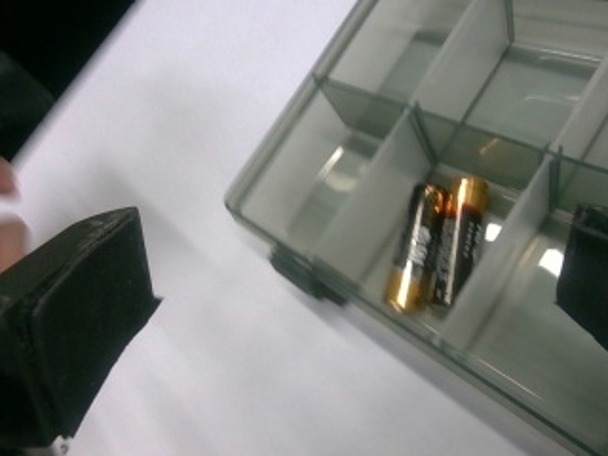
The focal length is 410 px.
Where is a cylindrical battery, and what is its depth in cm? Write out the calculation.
Location: (413, 261)
Endpoints: (399, 243), (436, 253)
Size in pixels = √((436 - 399)² + (253 - 243)²) = 38 px
Actual size ≈ 1.4 cm
Distance = focal length · actual size / size in pixels = 410 · 1.4 / 38 = 15.1 cm
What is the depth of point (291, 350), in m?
0.174
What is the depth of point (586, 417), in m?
0.123
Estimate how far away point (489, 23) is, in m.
0.156
